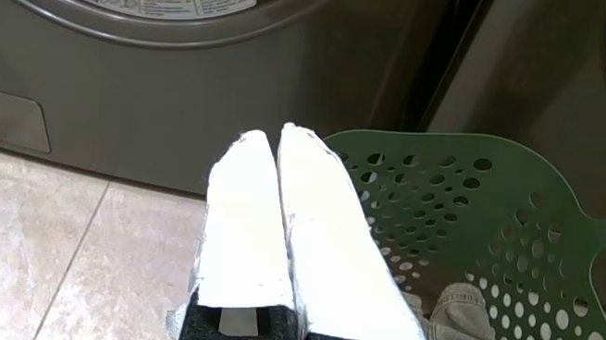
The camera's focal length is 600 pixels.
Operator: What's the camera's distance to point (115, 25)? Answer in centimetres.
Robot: Around 68.1 cm.
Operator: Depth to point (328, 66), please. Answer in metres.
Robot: Around 0.703 m.
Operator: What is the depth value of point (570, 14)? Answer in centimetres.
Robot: Looks like 59.7 cm.
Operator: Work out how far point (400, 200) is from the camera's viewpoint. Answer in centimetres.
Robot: It's about 72.1 cm away.
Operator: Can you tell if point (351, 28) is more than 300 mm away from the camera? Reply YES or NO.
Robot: YES.
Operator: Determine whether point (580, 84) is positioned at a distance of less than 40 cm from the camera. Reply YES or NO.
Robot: NO.
